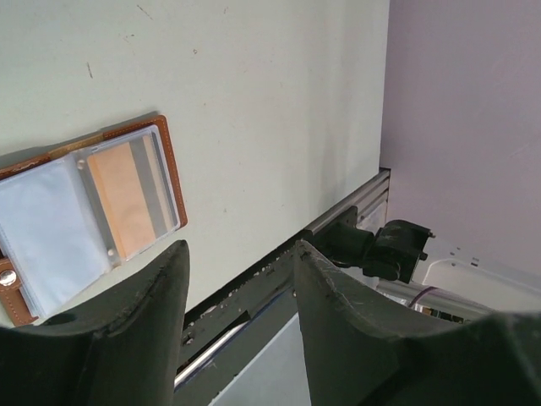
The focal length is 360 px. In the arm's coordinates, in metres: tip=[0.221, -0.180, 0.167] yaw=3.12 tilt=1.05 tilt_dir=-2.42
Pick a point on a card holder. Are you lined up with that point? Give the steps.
Card holder: pixel (141, 217)
Going straight down, the gripper lands at: (63, 198)
Offset right in the image ≈ 0.061 m
Offset up in the image ≈ -0.029 m
Image right, in the arm's axes = (cos(yaw), sin(yaw)) = (cos(3.12), sin(3.12)) = (-1.000, 0.022)
Image up, in the arm's axes = (-sin(yaw), cos(yaw)) = (-0.022, -1.000)
Move = offset right × image right + offset up × image up = 0.061 × (-1.000, 0.022) + (-0.029) × (-0.022, -1.000) = (-0.060, 0.030) m
Goal = tip + move = (0.221, -0.180) + (-0.060, 0.030) = (0.161, -0.150) m
Distance to move = √((-0.060)² + 0.030²) = 0.067 m
Lined up (within 0.02 m)? 0.067 ≥ 0.02, so no
